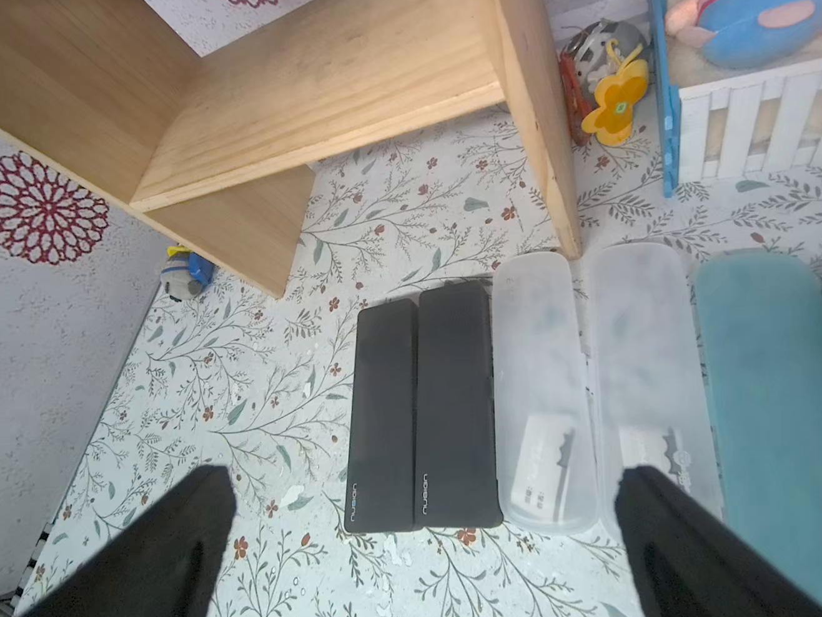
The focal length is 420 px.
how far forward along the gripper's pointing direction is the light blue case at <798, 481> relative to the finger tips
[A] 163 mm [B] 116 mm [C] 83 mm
[B]
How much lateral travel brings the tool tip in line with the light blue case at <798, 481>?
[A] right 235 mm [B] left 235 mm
[A]
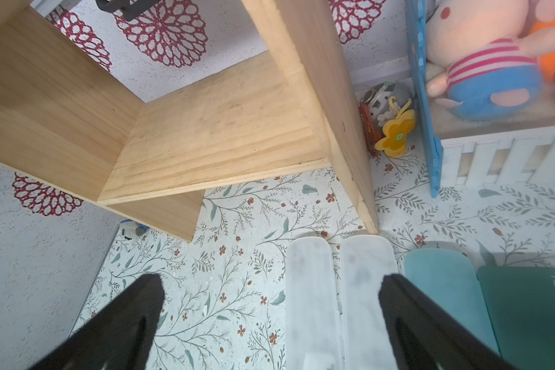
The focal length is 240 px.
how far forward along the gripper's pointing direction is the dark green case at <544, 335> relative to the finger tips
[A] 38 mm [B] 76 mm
[B]
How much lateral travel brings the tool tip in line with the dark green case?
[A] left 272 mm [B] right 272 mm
[B]
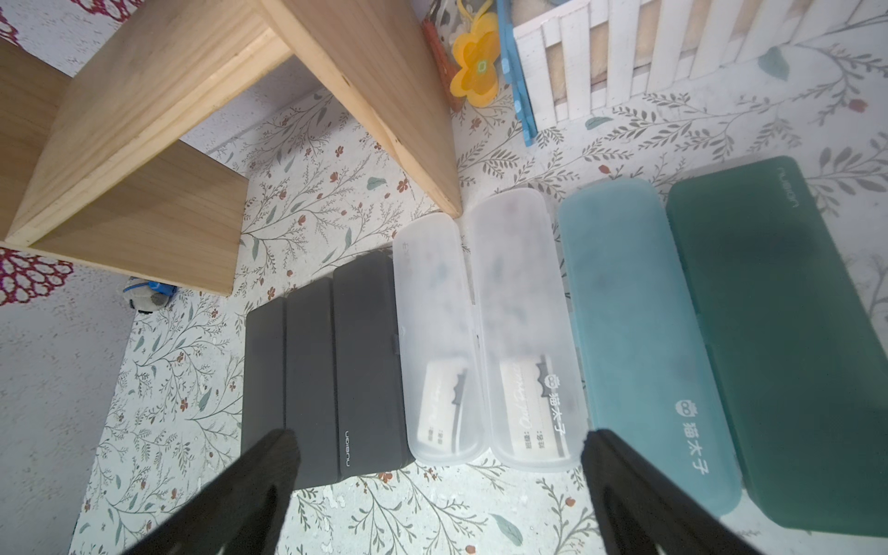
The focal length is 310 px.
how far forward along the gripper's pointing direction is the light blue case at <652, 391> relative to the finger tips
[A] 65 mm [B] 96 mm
[B]
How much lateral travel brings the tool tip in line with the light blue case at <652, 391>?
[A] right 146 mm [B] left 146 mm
[A]
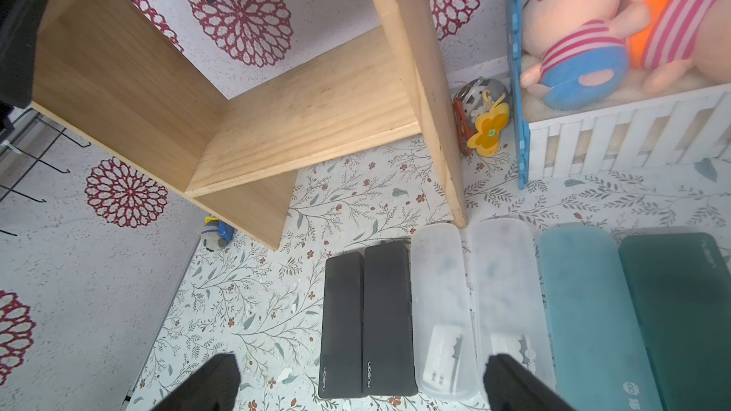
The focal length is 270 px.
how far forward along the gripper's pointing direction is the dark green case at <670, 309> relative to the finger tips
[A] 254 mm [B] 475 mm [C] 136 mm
[C]
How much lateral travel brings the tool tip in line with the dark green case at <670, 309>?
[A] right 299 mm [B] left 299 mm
[A]
